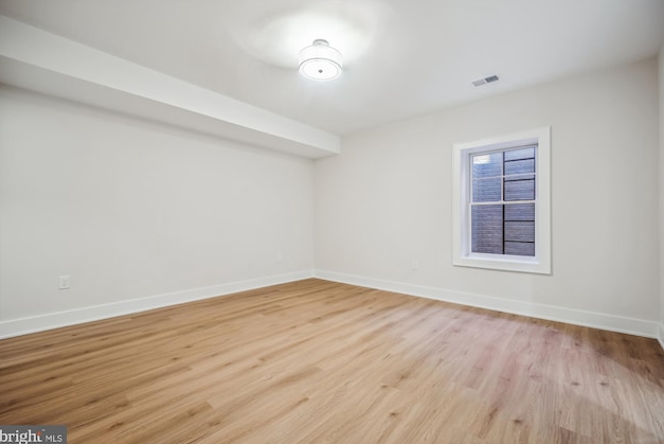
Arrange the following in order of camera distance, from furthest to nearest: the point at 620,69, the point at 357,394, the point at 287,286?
the point at 287,286 > the point at 620,69 > the point at 357,394

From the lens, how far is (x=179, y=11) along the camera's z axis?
2.08 meters

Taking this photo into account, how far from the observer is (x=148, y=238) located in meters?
3.48

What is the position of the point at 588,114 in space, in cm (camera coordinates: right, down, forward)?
(258, -108, 288)

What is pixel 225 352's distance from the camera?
2.31 metres

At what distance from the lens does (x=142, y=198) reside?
3.42m

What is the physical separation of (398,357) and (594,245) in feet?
7.65

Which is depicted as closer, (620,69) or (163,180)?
(620,69)

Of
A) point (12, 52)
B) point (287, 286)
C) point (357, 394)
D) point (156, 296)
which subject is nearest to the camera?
point (357, 394)

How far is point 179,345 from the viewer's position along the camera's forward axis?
242cm

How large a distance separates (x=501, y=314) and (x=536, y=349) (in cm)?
91

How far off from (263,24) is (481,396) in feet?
9.78

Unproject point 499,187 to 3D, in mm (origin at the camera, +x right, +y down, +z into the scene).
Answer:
(2171, -453, 3704)

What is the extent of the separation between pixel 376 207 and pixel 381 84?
1.95 metres

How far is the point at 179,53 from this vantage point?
2.59 m

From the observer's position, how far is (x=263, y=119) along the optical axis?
3.85m

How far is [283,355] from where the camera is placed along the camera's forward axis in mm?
2243

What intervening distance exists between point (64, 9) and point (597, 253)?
16.3 feet

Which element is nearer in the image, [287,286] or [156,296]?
[156,296]

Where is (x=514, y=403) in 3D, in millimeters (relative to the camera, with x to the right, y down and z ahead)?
(1053, 1048, 1646)

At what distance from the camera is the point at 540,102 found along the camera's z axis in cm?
313

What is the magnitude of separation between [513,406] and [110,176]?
4.13m

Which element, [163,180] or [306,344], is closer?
[306,344]
